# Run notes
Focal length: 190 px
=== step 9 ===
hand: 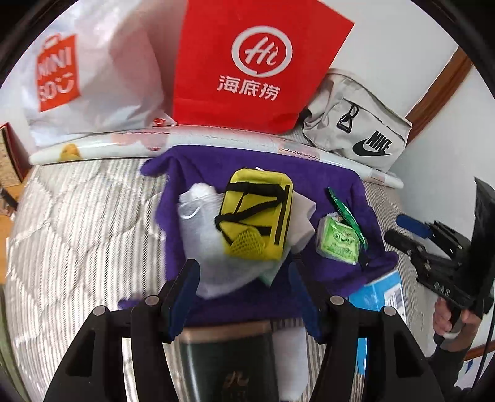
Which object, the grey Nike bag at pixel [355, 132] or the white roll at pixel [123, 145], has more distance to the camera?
The grey Nike bag.

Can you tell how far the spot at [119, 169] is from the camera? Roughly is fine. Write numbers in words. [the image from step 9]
Two hundred twenty-one millimetres.

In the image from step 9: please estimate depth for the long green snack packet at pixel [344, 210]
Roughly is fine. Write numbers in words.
Two hundred seventy-four millimetres.

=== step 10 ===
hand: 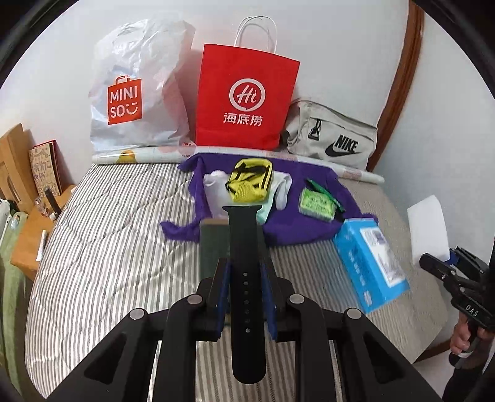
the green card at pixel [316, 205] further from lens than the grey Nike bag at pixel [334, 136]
No.

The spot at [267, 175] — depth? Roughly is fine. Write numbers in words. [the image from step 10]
Three hundred twenty-eight millimetres.

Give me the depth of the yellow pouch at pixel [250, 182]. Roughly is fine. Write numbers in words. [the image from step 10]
Three hundred fifteen millimetres.

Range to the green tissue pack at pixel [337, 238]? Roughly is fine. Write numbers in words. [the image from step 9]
Two hundred forty-two millimetres.

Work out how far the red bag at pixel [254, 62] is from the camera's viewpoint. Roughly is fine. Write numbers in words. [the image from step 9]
Two hundred two millimetres.

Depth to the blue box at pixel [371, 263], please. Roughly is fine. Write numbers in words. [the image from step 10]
Two hundred thirty-three millimetres.

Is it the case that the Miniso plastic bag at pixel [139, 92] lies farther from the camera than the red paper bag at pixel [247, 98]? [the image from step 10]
No.

